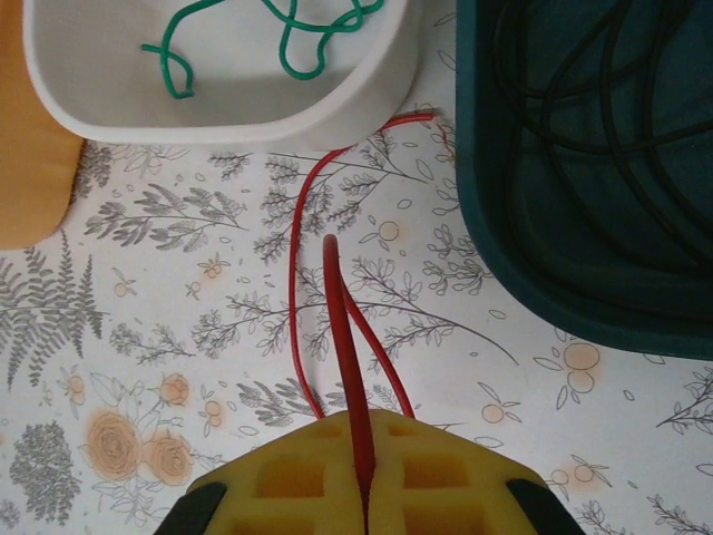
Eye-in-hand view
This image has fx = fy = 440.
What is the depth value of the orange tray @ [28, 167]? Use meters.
0.220
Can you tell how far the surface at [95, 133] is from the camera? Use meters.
0.164
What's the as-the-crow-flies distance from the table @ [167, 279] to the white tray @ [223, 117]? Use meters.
0.091
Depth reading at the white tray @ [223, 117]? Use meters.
0.220
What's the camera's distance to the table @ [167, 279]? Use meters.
0.235
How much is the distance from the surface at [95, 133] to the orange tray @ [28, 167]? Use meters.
0.088
